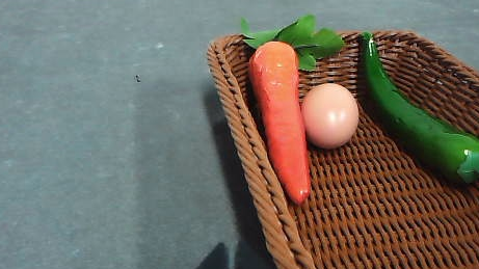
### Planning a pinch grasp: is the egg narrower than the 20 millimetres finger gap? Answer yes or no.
no

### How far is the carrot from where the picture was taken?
330 millimetres

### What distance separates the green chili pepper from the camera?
342 millimetres

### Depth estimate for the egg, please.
335 millimetres

